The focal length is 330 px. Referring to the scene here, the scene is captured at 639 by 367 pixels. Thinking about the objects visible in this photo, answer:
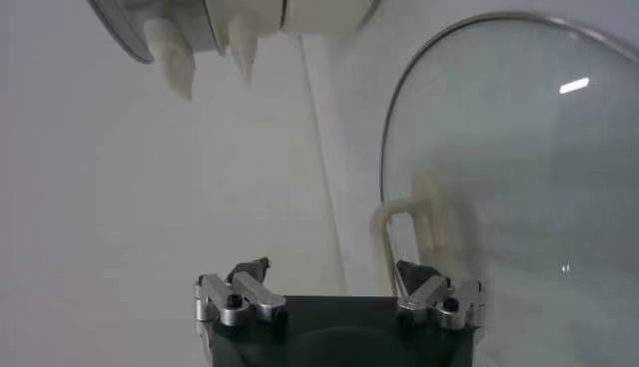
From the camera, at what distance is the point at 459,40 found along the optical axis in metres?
0.206

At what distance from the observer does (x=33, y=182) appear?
0.564 metres

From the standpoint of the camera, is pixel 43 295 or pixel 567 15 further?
pixel 43 295

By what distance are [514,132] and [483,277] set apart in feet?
0.354

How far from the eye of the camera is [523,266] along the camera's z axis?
19.4cm

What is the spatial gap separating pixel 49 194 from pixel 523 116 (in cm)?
70.5

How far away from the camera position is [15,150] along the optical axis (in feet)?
1.836

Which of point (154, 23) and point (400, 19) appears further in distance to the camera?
point (400, 19)

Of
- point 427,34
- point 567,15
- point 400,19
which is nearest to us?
point 567,15

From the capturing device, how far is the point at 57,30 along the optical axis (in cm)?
56.6

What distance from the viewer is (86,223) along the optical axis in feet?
1.889

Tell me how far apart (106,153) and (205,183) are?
0.585 ft

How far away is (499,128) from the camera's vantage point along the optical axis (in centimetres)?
19.0

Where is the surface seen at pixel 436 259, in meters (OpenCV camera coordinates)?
(0.099, 0.064, 0.281)

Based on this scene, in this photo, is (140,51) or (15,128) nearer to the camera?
(140,51)

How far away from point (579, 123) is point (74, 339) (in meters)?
0.763

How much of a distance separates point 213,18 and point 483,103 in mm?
201

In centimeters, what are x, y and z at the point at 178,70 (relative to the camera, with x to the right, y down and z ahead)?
(-11.3, -9.0, 25.8)

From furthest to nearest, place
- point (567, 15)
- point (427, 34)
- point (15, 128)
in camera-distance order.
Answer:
point (15, 128), point (427, 34), point (567, 15)

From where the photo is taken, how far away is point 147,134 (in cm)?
58.7

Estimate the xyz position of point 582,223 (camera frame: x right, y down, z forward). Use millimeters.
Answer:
(123, 18, 153)

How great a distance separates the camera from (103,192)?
579mm

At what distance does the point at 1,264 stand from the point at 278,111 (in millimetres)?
545
